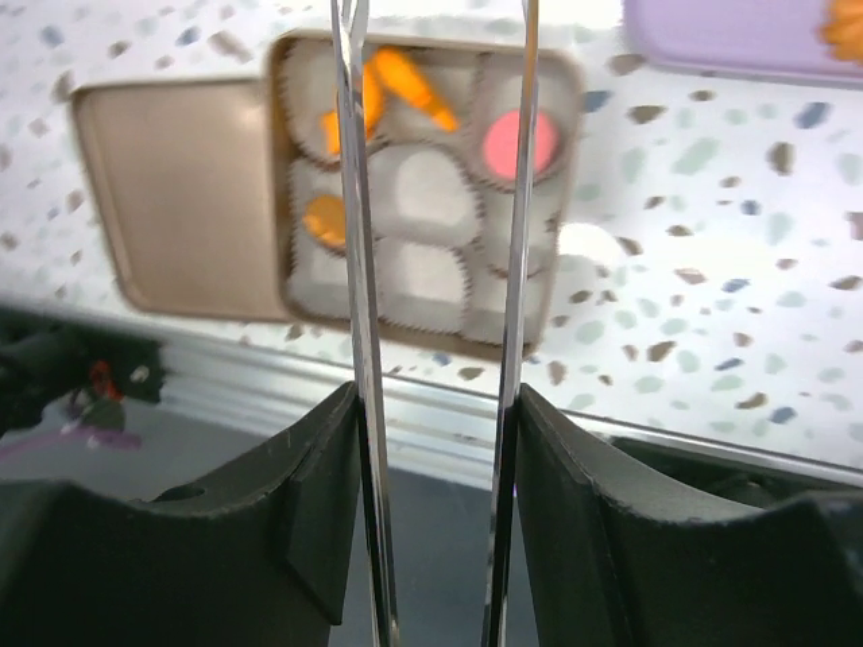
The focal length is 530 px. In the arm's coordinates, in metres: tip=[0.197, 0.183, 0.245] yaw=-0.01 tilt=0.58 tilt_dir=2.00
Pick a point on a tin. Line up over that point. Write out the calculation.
Tin: pixel (429, 196)
Going straight down, the gripper lands at: (529, 246)
Error right in the picture ≈ -0.067 m
Error up in the picture ≈ 0.029 m
Picture right, in the arm's axes = (cos(yaw), sin(yaw)) = (cos(-0.01), sin(-0.01)) = (1.000, -0.010)
Picture up, in the arm's axes = (-sin(yaw), cos(yaw)) = (0.010, 1.000)
Move = error right × picture right + error up × picture up = -0.067 × (1.000, -0.010) + 0.029 × (0.010, 1.000) = (-0.067, 0.030) m
Goal = tip + move = (0.197, 0.183) + (-0.067, 0.030) = (0.130, 0.213) m
Distance to move = √((-0.067)² + 0.030²) = 0.073 m
Lined up before the move (within 0.02 m)? 0.073 ≥ 0.02, so no
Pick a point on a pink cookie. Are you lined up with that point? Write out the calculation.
Pink cookie: pixel (513, 143)
Going straight down, the gripper lands at: (529, 246)
Error right in the picture ≈ -0.014 m
Error up in the picture ≈ 0.063 m
Picture right, in the arm's axes = (cos(yaw), sin(yaw)) = (cos(-0.01), sin(-0.01)) = (1.000, -0.010)
Picture up, in the arm's axes = (-sin(yaw), cos(yaw)) = (0.010, 1.000)
Move = error right × picture right + error up × picture up = -0.014 × (1.000, -0.010) + 0.063 × (0.010, 1.000) = (-0.013, 0.063) m
Goal = tip + move = (0.197, 0.183) + (-0.013, 0.063) = (0.184, 0.246) m
Distance to move = √((-0.013)² + 0.063²) = 0.064 m
Lined up (within 0.02 m)? 0.064 ≥ 0.02, so no
